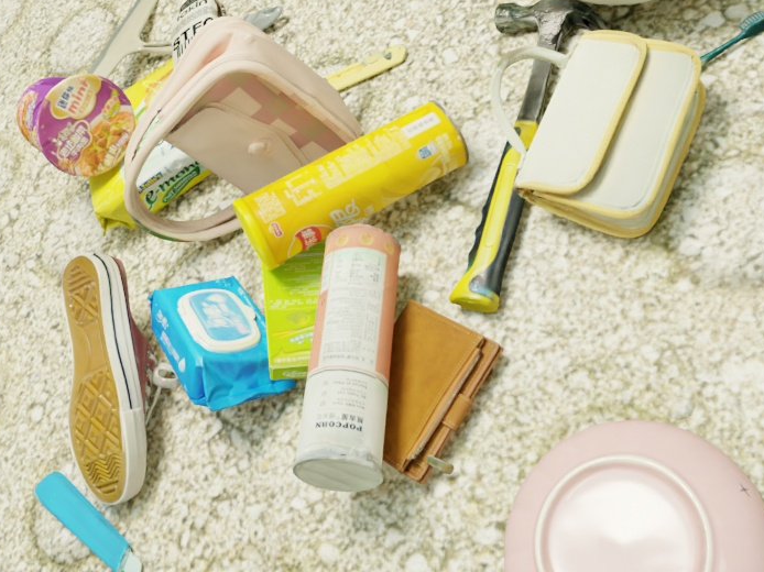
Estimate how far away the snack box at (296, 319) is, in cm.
92.7
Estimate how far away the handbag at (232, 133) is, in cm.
100.3
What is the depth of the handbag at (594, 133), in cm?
85.6
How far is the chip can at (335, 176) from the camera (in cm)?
92.6
